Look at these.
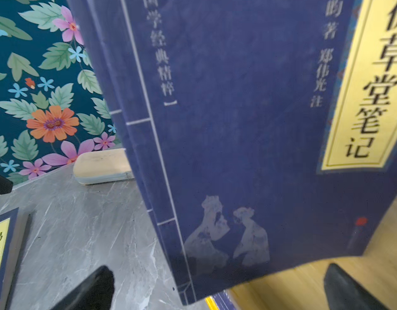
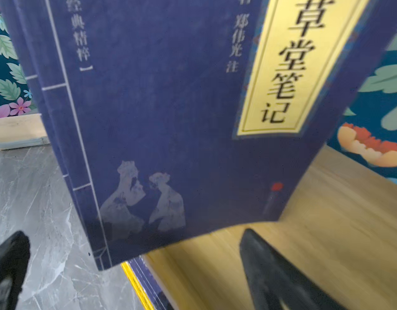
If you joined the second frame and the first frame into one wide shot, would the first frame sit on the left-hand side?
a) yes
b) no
a)
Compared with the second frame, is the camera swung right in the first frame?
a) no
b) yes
a)
